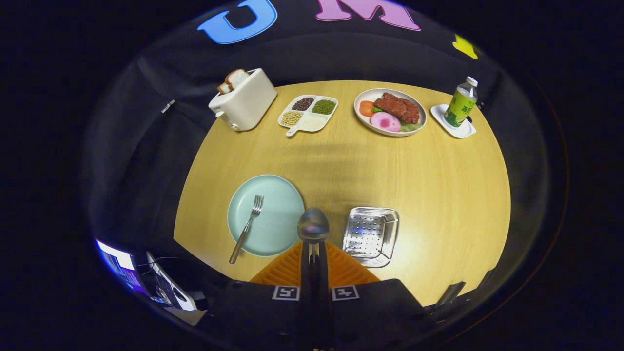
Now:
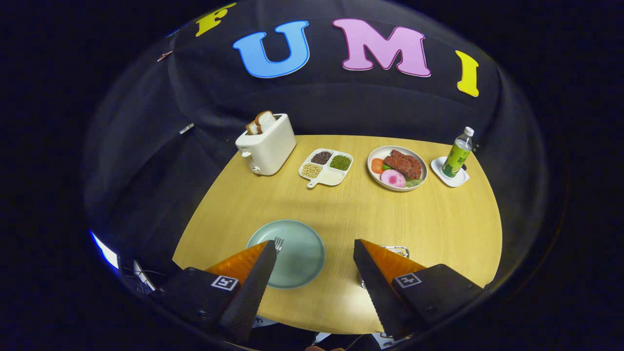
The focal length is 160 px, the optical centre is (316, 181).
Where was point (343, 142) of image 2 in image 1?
[327, 87]
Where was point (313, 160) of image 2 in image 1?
[294, 107]
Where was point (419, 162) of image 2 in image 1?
[417, 106]
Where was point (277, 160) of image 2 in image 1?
[254, 113]
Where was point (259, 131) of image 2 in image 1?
[231, 90]
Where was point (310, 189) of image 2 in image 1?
[290, 138]
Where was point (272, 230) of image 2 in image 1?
[252, 188]
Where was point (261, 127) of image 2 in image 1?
[232, 85]
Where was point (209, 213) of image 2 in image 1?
[197, 181]
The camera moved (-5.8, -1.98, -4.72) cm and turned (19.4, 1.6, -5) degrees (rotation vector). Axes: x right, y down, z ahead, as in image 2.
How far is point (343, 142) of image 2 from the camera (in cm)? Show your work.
Same point in image 1: (327, 87)
Lens distortion: too large to triangulate
Depth by eye ≈ 65.4 cm
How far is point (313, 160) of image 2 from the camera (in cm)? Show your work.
Same point in image 1: (294, 107)
Lens distortion: too large to triangulate
Depth by eye ≈ 57.0 cm
